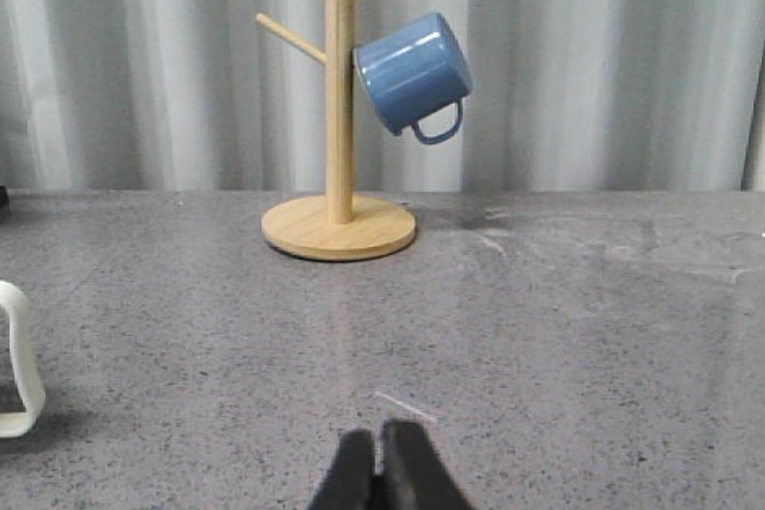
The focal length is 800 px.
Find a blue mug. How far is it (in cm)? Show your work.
Position in the image: (414, 70)
Opposite edges: (373, 106), (464, 63)
Span in the image = √((464 - 373)² + (106 - 63)²) = 101 px
Real span ≈ 7.3 cm
Distance = focal length · real span / span in the image = 800 · 7.3 / 101 = 57.8 cm
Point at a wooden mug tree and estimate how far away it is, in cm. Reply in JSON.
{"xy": [341, 224], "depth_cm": 64.3}
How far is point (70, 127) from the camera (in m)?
0.77
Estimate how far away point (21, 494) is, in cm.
35.2
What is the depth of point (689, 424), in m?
0.40
